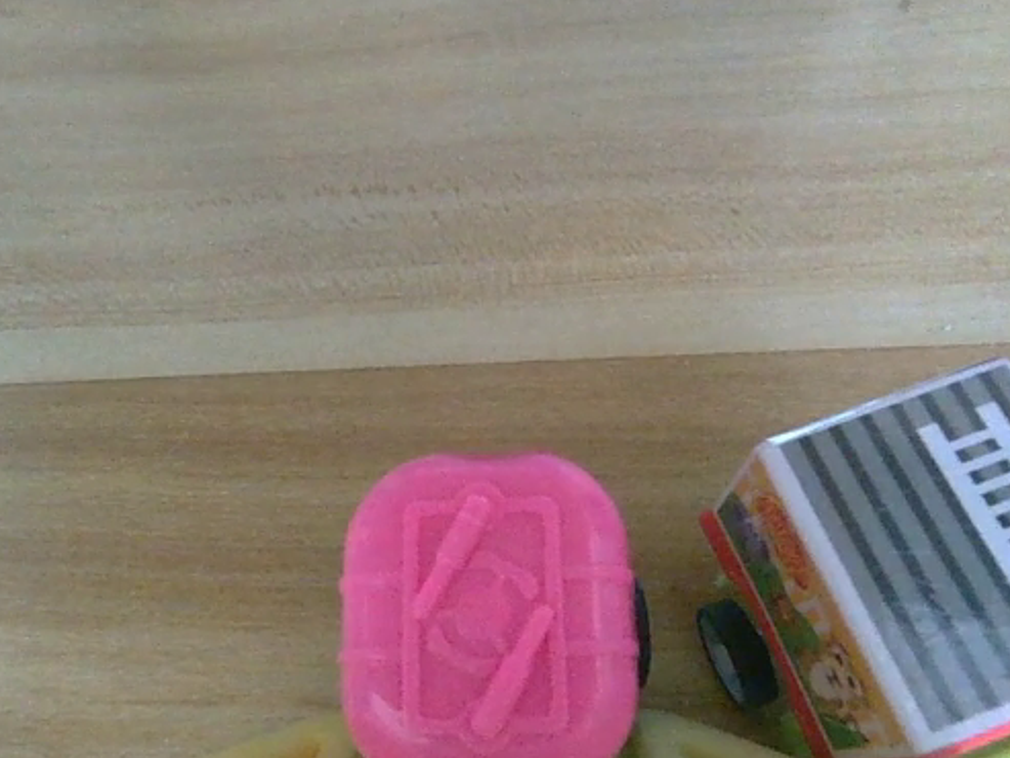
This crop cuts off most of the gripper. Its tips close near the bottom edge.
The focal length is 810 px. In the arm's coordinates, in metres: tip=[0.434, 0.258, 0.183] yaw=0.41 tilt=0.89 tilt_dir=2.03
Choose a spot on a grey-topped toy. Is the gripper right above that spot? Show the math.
Grey-topped toy: at (937, 566)
Where the gripper would land: (503, 750)
Gap right in the picture: about 0.038 m
Gap up in the picture: about 0.012 m
Picture right, in the arm's axes = (cos(yaw), sin(yaw)) = (cos(0.41), sin(0.41)) = (0.917, 0.399)
Picture up, in the arm's axes = (-sin(yaw), cos(yaw)) = (-0.399, 0.917)
Move = gap right * picture right + gap up * picture up = 0.038 * (0.917, 0.399) + 0.012 * (-0.399, 0.917) = (0.030, 0.026) m
New position = tip + move = (0.434, 0.258) + (0.030, 0.026) = (0.464, 0.284) m
Distance to move = sqrt(0.030^2 + 0.026^2) = 0.040 m
Lined up (within 0.02 m)? 0.040 >= 0.02, so no
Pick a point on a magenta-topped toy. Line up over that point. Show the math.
Magenta-topped toy: at (486, 623)
Where the gripper would land: (503, 750)
Gap right in the picture: about 0.000 m
Gap up in the picture: about 0.008 m
Picture right, in the arm's axes = (cos(yaw), sin(yaw)) = (cos(0.41), sin(0.41)) = (0.917, 0.399)
Picture up, in the arm's axes = (-sin(yaw), cos(yaw)) = (-0.399, 0.917)
Move = gap right * picture right + gap up * picture up = 0.000 * (0.917, 0.399) + 0.008 * (-0.399, 0.917) = (-0.003, 0.007) m
New position = tip + move = (0.434, 0.258) + (-0.003, 0.007) = (0.431, 0.265) m
Distance to move = sqrt((-0.003)^2 + 0.007^2) = 0.008 m
Lined up already (within 0.02 m)? 0.008 < 0.02, so yes
